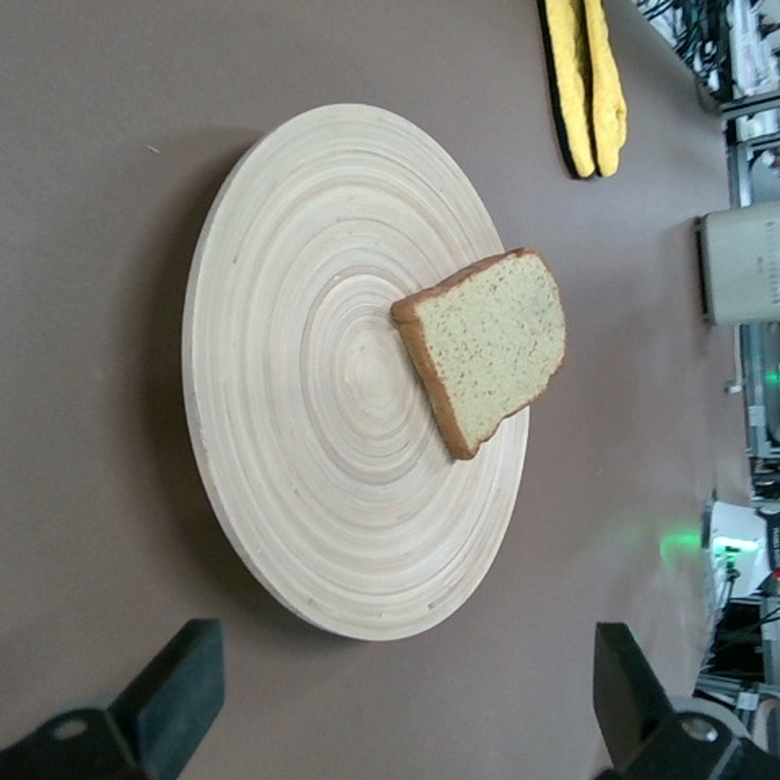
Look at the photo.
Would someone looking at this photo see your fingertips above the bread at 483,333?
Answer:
Nope.
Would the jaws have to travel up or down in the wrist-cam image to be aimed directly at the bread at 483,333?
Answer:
Up.
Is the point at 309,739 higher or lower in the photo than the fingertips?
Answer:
Lower.
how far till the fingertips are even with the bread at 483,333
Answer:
About 28.0 centimetres.
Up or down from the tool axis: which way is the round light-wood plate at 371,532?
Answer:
Down.
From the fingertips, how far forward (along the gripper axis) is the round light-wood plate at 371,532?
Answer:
About 19.9 centimetres.
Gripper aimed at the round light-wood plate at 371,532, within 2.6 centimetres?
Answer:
Nope.
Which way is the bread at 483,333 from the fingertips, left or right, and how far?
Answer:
Right 3.3 centimetres.
